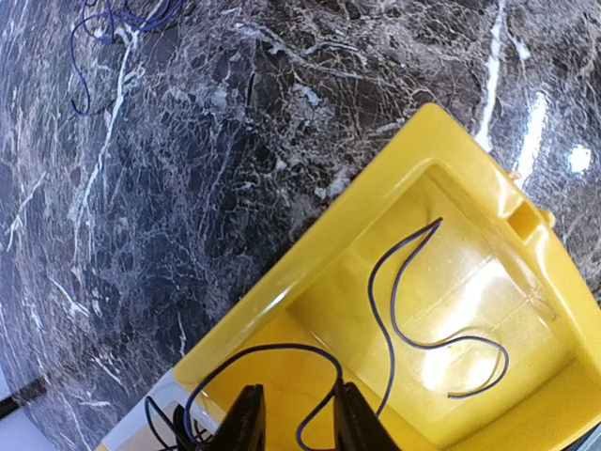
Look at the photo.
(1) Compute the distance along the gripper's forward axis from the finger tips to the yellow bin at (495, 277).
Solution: 4.7 cm
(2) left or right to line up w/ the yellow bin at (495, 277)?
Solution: right
